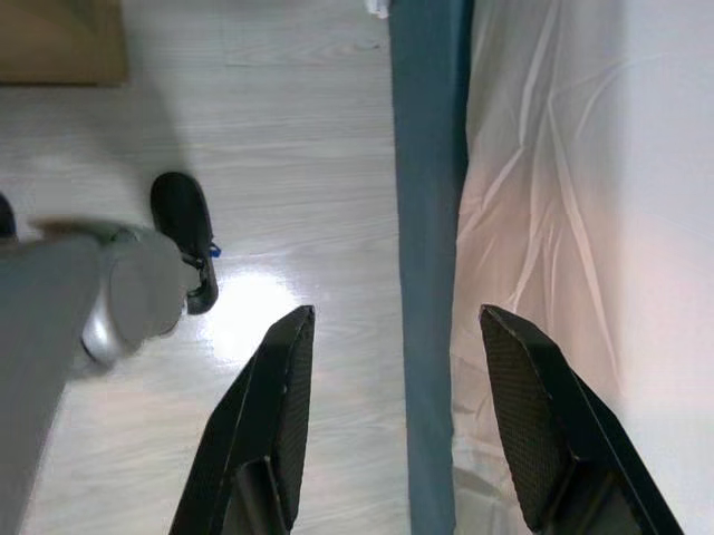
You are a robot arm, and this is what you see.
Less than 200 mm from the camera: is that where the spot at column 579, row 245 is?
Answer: No
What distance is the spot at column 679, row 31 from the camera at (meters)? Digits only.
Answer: 0.256
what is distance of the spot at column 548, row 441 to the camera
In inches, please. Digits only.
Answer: 3.0
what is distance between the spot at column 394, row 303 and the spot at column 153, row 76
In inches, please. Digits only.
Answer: 18.0
